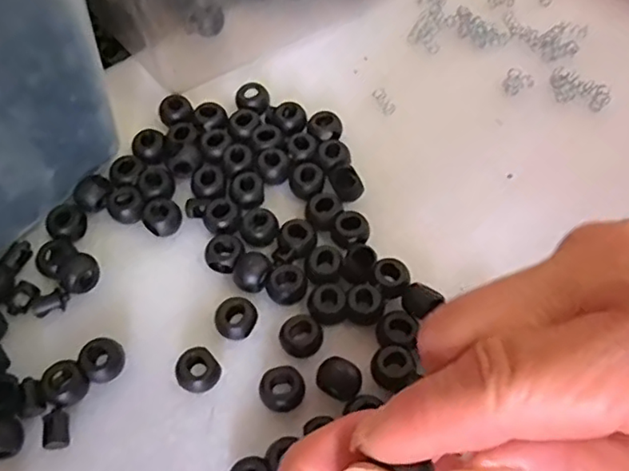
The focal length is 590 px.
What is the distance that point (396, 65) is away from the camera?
0.368m

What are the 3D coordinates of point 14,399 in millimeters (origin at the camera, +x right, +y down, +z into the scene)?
(-128, 70, 253)

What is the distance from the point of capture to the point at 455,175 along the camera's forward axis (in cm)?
32.2

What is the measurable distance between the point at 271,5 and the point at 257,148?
122mm

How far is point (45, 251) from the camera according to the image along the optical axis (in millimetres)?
292

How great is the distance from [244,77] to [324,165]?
0.295 ft

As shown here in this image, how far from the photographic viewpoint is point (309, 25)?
1.254ft

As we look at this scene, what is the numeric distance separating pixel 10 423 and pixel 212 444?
0.085 meters

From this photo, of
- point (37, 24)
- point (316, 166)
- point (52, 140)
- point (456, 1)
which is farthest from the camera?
point (456, 1)

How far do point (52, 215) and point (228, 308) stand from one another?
0.110 m

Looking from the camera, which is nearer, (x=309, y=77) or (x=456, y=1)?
(x=309, y=77)

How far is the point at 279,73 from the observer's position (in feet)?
1.185

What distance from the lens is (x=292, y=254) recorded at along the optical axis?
11.17 inches

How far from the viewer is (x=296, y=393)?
0.818 feet

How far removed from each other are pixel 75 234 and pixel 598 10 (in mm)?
354

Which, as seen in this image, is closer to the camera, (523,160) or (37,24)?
(37,24)

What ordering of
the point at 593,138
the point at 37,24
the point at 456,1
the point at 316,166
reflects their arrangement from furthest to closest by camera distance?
the point at 456,1, the point at 593,138, the point at 316,166, the point at 37,24

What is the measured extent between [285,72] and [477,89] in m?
0.116

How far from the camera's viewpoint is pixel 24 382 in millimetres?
259

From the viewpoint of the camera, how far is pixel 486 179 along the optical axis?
0.321m

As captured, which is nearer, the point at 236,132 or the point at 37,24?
the point at 37,24

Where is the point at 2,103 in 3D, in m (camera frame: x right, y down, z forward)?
(-0.124, -0.052, 0.236)

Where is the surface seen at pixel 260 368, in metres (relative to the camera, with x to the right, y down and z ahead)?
(-0.024, 0.060, 0.266)
